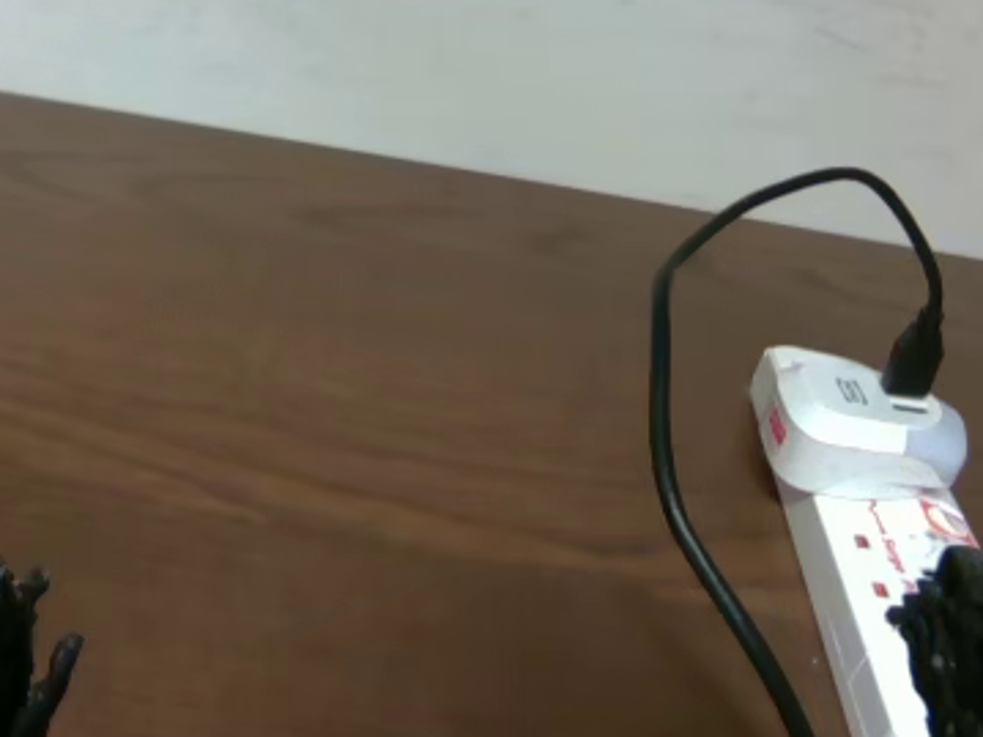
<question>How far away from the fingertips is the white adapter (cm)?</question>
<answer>27.8 cm</answer>
